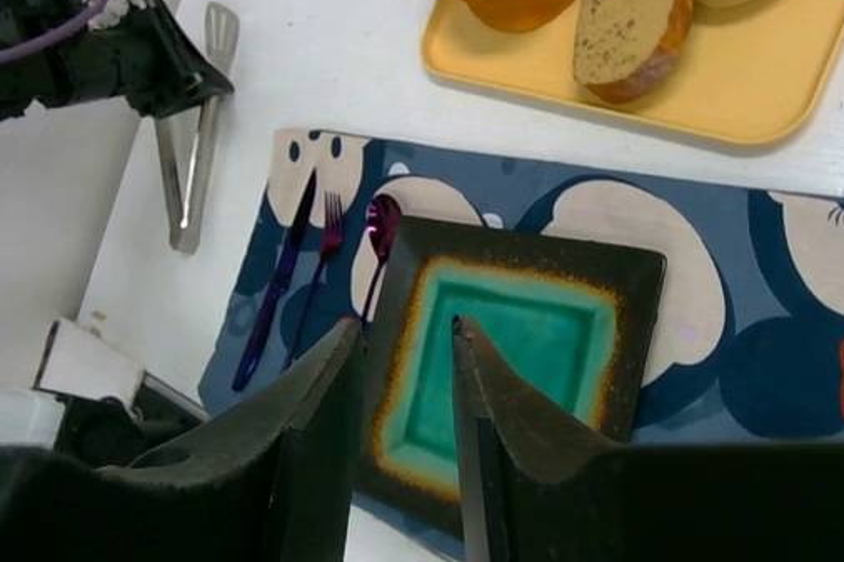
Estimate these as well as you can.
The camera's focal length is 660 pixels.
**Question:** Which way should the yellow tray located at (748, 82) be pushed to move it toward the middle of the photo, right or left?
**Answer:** Left

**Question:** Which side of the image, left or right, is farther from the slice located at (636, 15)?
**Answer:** Left

